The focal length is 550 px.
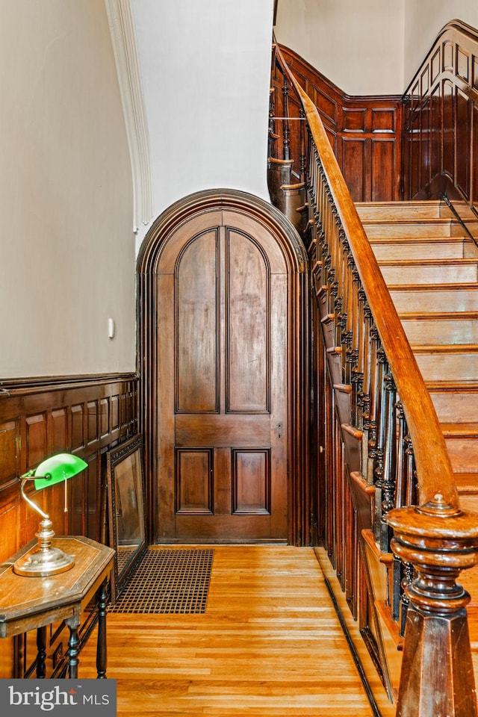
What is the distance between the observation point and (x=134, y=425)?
12.7 ft

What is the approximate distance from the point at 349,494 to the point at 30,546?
1.69m

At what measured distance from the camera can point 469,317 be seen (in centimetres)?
287

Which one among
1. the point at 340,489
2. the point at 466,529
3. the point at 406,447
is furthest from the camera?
the point at 340,489

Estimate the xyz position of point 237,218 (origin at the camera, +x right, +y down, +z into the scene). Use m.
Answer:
(-0.01, -1.04, 4.10)

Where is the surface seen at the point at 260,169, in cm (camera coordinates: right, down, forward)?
(15, -137, 401)

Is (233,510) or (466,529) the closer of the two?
(466,529)

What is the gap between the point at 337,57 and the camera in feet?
18.4

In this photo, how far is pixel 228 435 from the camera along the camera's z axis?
13.3ft

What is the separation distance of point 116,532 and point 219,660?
3.09 feet

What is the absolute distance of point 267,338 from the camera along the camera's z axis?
4.06 m

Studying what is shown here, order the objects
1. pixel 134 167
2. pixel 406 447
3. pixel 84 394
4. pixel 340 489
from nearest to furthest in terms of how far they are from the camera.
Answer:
1. pixel 406 447
2. pixel 84 394
3. pixel 340 489
4. pixel 134 167

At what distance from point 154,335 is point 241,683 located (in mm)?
2400

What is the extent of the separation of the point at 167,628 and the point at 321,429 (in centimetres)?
165

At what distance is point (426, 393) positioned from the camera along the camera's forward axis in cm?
157

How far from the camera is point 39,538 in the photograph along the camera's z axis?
1.69 m

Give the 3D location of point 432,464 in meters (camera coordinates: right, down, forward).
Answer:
(0.45, 0.25, 1.30)

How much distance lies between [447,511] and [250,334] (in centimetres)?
307

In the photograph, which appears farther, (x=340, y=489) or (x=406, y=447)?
(x=340, y=489)

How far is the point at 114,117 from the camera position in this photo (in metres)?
3.31

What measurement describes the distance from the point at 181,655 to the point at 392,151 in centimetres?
492

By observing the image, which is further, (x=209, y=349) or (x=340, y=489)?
(x=209, y=349)

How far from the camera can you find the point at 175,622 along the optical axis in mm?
2791
